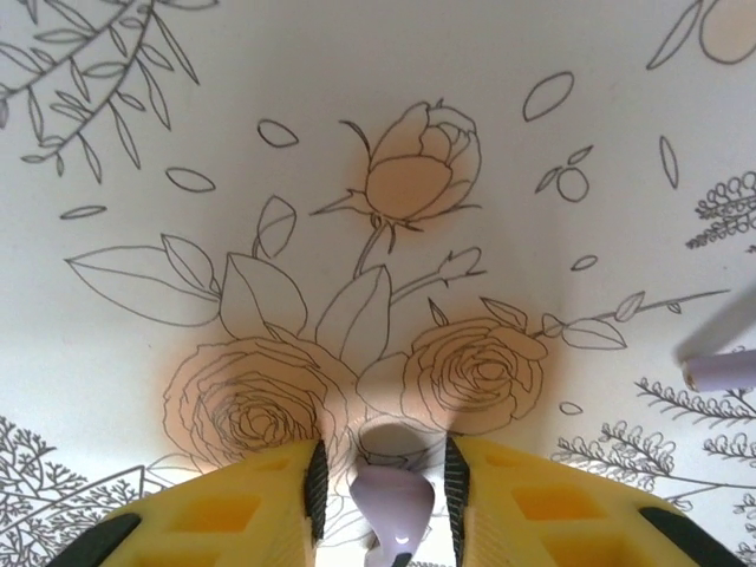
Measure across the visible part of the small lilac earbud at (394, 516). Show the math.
Actual size ≈ 1.3 cm
Endpoints: (364, 516), (430, 516)
Size in the image = 430 - 364 = 66 px
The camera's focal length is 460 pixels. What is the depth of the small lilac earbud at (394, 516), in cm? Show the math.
Distance from the camera = focal length × actual size / size in the image = 460 × 1.3 / 66 = 9.1 cm
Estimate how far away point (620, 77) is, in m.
0.065
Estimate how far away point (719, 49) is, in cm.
6.3
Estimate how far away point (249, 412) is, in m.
0.089
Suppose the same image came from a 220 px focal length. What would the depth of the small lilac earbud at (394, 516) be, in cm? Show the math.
Distance from the camera = focal length × actual size / size in the image = 220 × 1.3 / 66 = 4.3 cm
